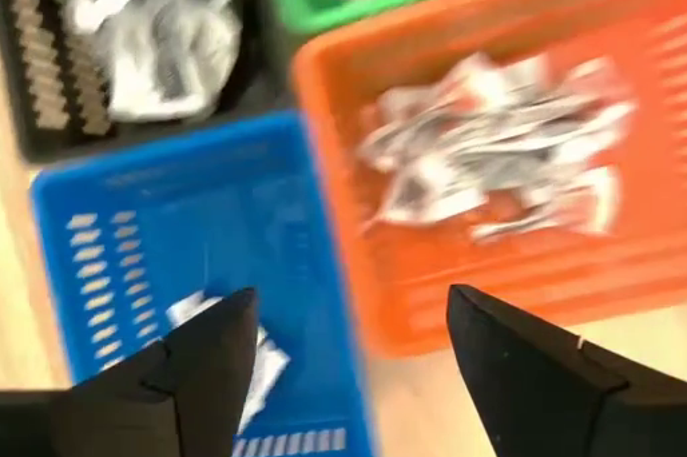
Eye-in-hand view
How far is the orange tray @ <488, 126> displaced sideways from the gripper fingers?
right 6.0 cm

Would the orange tray @ <488, 126> remain out ahead of the end effector after it moves 5.5 cm forward? Answer yes or no.
yes

How far to go forward till I'm level with the black tray @ <153, 39>?
roughly 10.5 cm

In the gripper's own coordinates, how far up or down is the orange tray @ <488, 126> from its approach axis?
up 3.4 cm

Up-down offset from the TCP line to the black tray @ <153, 39>, per the wrist camera?
up 6.7 cm

Which direction and how far sideways to align the fingertips with the black tray @ <153, 39>?
left 7.8 cm

